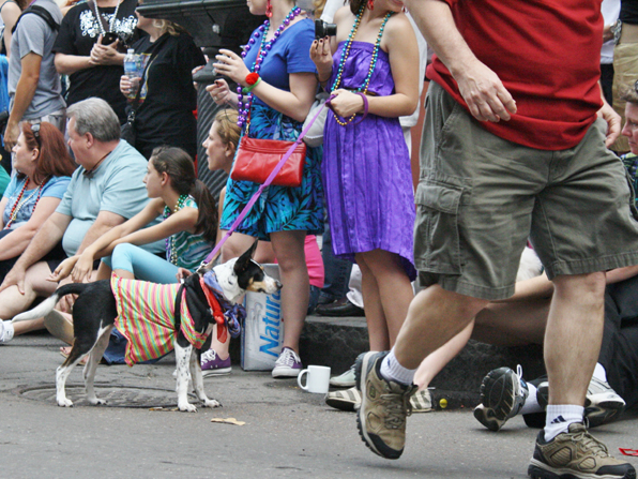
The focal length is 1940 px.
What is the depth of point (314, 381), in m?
10.055
